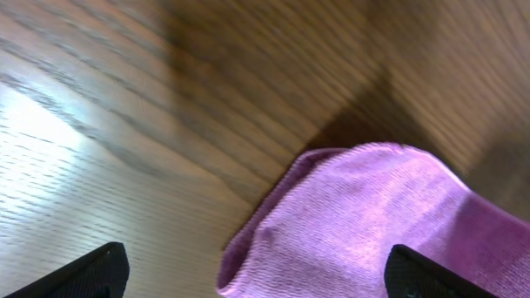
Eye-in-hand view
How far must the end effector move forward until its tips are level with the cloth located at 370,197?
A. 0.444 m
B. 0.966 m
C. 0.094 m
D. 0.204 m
C
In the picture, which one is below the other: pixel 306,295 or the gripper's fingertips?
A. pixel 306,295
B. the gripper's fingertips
A
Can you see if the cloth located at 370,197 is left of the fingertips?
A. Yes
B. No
B
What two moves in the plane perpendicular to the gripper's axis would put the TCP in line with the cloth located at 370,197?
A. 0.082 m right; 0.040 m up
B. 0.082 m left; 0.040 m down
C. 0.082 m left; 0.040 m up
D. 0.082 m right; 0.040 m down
D
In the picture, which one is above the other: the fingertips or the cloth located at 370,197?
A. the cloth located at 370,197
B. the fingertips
A
